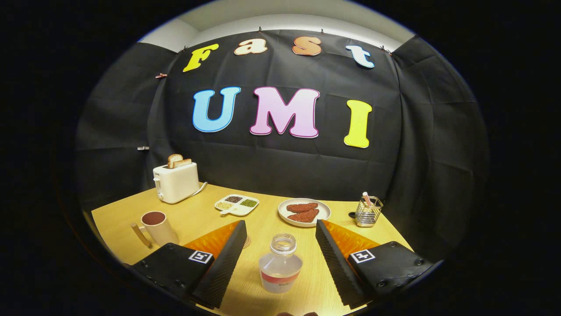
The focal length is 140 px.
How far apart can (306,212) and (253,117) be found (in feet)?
1.848

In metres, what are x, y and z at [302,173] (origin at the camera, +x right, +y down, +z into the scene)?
(0.090, 0.055, 0.702)

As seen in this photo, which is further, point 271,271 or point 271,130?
point 271,130

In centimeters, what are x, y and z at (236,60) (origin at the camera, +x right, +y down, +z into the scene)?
(-30.6, -75.9, 64.4)

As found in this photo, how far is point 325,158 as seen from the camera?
26.85 inches

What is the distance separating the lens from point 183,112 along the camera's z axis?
2.373 feet

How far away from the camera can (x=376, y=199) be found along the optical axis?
1.411 feet

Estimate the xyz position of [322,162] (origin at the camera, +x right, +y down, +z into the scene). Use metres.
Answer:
(0.189, -0.007, 0.686)

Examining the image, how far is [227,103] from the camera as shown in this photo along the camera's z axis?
685 mm

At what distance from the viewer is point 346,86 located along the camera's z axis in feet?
2.044

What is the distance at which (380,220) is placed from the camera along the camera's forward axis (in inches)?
16.96

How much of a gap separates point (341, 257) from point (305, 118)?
2.219 ft

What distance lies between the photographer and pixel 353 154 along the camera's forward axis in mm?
668

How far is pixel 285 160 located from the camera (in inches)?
27.56

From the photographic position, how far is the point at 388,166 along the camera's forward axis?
661mm

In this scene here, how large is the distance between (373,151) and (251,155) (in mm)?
646

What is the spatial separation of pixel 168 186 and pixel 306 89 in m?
0.817

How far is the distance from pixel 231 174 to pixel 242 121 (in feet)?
1.076

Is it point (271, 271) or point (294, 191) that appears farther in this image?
point (294, 191)

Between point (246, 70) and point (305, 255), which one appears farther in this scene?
point (246, 70)

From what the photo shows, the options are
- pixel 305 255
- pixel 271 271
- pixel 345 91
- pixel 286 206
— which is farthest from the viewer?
pixel 345 91

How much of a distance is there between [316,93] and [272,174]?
1.716 feet

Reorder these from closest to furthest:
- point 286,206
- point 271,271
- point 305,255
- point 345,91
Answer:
point 271,271 < point 305,255 < point 286,206 < point 345,91
